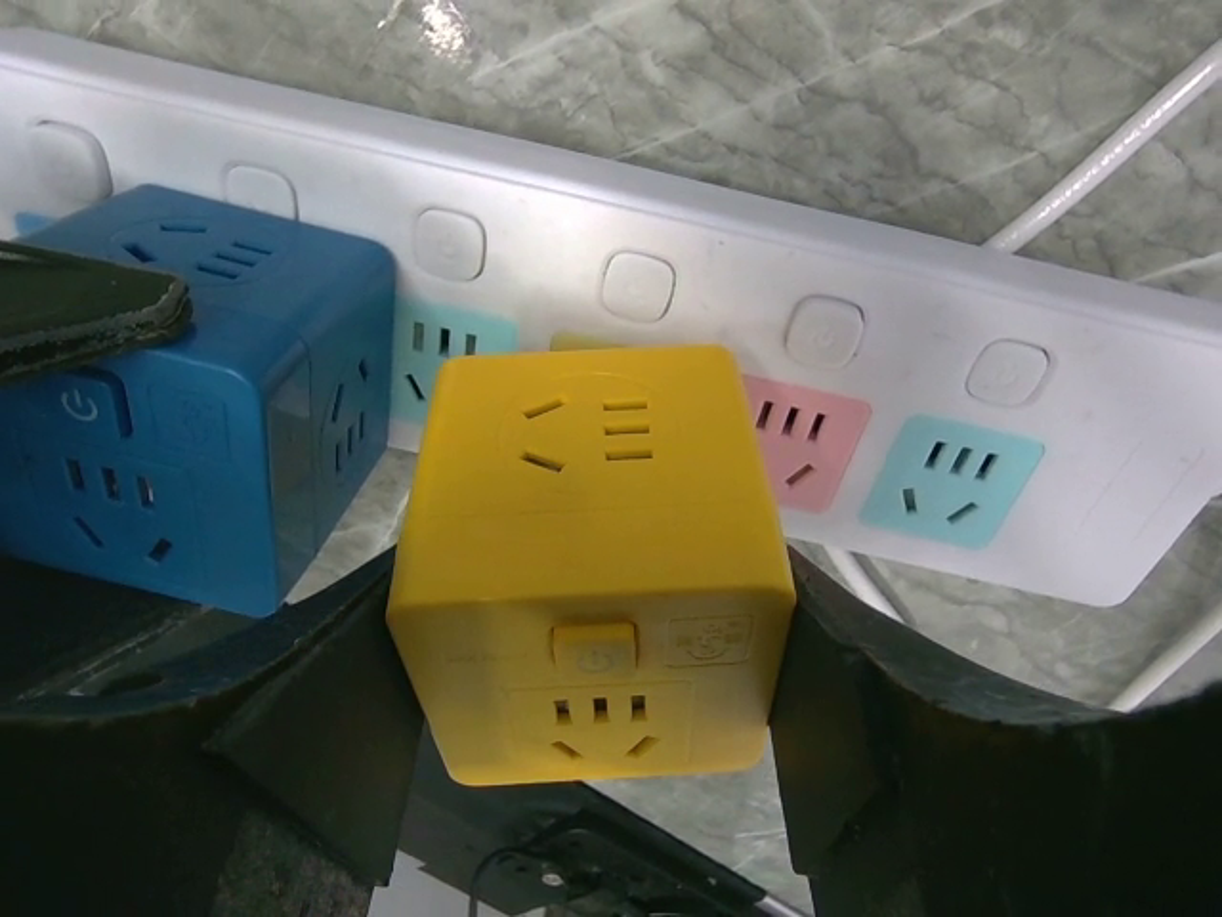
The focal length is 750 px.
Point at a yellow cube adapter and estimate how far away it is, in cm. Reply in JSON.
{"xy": [592, 593], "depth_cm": 10.4}
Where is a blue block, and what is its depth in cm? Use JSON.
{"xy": [193, 467], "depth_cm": 12.7}
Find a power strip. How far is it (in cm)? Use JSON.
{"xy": [999, 415], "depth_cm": 16.2}
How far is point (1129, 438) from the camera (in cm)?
15.7
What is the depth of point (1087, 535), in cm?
17.5
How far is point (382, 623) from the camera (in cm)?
11.1
